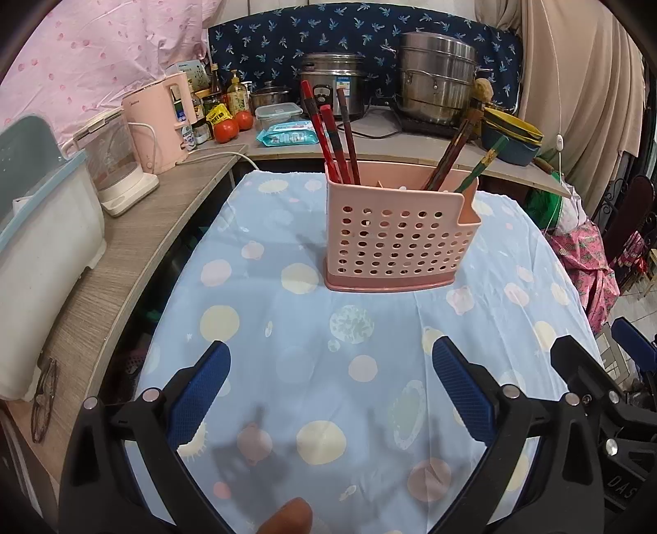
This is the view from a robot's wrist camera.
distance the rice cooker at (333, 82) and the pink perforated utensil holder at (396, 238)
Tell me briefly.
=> 72 cm or so.
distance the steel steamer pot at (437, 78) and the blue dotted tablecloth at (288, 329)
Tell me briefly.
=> 79 cm or so.
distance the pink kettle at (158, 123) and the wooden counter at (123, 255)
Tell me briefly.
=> 36 cm or so.
